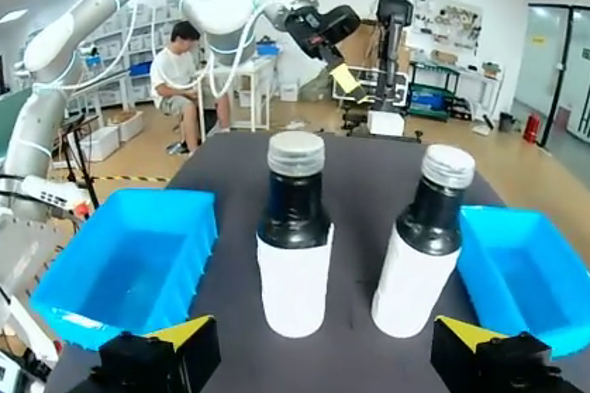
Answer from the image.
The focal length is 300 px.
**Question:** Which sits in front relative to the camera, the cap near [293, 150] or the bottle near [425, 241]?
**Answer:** The cap.

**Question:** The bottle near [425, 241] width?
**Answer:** 2.3in.

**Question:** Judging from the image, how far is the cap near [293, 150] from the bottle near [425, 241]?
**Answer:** 4.9in.

